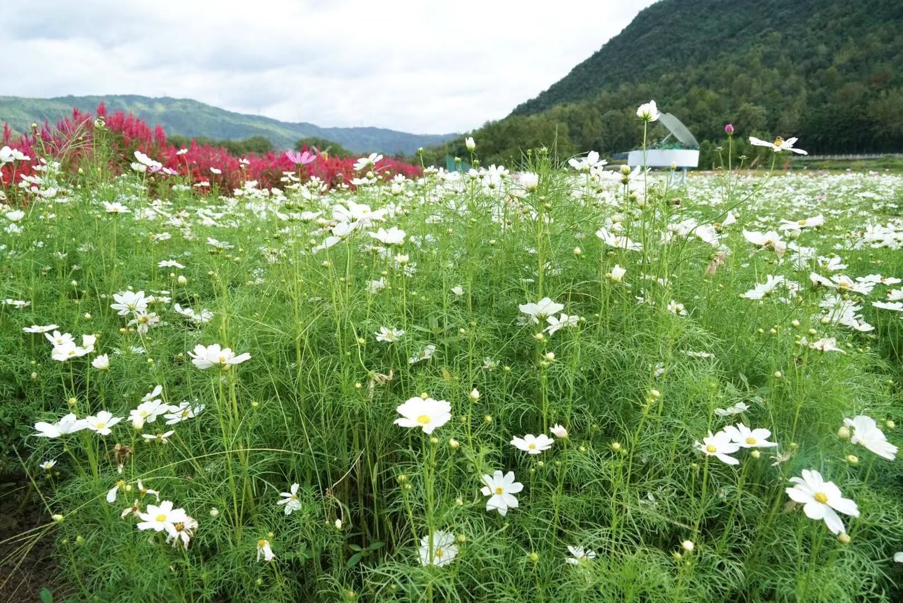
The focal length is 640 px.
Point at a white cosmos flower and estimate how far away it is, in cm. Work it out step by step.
Position in the image: (821, 500)
Opposite edges: (791, 477), (858, 516)
Apparent size = √((858 - 791)² + (516 - 477)²) = 78 px
Physical size ≈ 7.0 cm
Distance = focal length × physical size / apparent size = 640 × 7.0 / 78 = 57.4 cm
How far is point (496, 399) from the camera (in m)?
0.86
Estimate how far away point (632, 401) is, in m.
0.82
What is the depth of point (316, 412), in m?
0.85
